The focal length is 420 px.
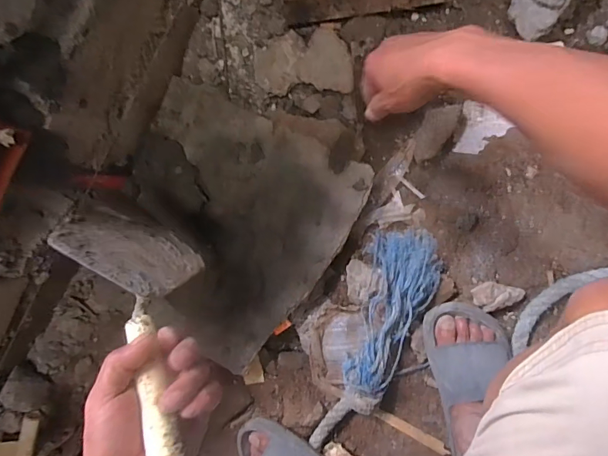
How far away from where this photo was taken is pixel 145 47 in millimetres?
602

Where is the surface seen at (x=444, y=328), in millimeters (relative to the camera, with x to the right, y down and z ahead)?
(214, 155, 611)

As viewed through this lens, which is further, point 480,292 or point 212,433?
point 212,433

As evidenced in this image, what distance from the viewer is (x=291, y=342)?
0.723 metres

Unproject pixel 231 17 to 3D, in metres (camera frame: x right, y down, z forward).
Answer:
(-0.105, -0.310, 0.664)

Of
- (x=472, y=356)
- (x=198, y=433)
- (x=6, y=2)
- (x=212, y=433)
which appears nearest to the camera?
(x=198, y=433)

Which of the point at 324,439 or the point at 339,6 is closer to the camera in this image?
the point at 339,6

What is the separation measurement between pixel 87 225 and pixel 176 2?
350 mm

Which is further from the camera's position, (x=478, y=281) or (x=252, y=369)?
(x=252, y=369)

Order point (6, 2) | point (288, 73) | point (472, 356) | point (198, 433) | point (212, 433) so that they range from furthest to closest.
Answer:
point (212, 433), point (288, 73), point (472, 356), point (6, 2), point (198, 433)

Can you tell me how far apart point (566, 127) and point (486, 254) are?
363mm

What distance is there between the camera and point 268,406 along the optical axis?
0.717 metres

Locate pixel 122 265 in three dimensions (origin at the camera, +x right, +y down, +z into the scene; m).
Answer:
(-0.171, 0.038, 0.406)

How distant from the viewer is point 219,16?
66.7 centimetres

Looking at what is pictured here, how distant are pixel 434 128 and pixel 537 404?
1.516 feet

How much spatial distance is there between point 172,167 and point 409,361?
0.488 metres

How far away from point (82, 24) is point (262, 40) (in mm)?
262

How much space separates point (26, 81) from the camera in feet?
1.570

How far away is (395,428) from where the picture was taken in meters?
0.664

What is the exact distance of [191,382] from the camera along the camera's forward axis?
0.345m

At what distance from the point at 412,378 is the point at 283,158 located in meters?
0.411

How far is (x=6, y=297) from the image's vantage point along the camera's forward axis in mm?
612

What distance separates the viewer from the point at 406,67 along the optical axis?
0.415 metres
